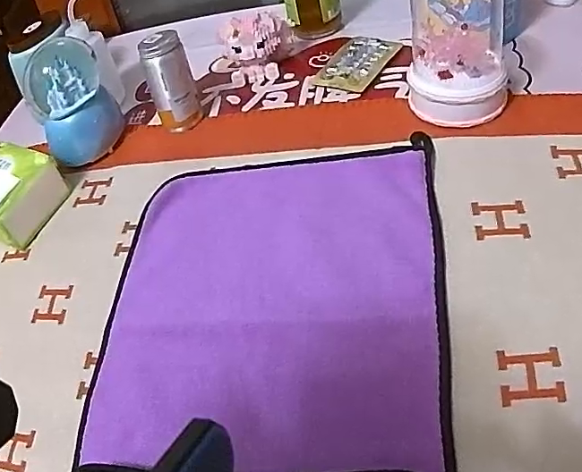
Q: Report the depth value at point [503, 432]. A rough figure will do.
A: Estimated at 33 centimetres.
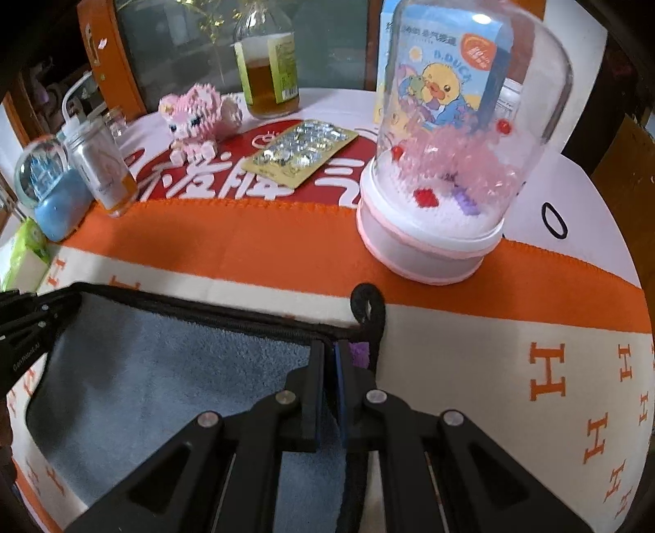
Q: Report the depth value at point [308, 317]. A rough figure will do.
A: Estimated at 15 centimetres.
